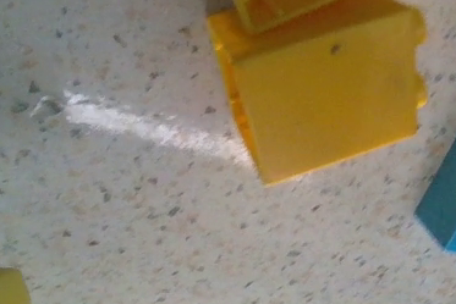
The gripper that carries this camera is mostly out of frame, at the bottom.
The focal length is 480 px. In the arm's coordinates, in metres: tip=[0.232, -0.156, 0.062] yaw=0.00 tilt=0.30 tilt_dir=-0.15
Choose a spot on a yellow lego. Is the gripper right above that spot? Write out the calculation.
Yellow lego: pixel (325, 88)
Spot straight below the gripper: (211, 157)
Gap right in the image ≈ 0.020 m
Gap up in the image ≈ 0.034 m
Image right, in the arm's axes = (cos(yaw), sin(yaw)) = (cos(0.00), sin(0.00)) = (1.000, 0.000)
Image up, in the arm's axes = (-sin(yaw), cos(yaw)) = (0.000, 1.000)
Move = gap right * image right + gap up * image up = 0.020 * (1.000, 0.000) + 0.034 * (0.000, 1.000) = (0.020, 0.034) m
New position = tip + move = (0.232, -0.156) + (0.020, 0.034) = (0.252, -0.122) m
Distance to move = sqrt(0.020^2 + 0.034^2) = 0.039 m
Lined up (within 0.02 m)? 0.039 >= 0.02, so no
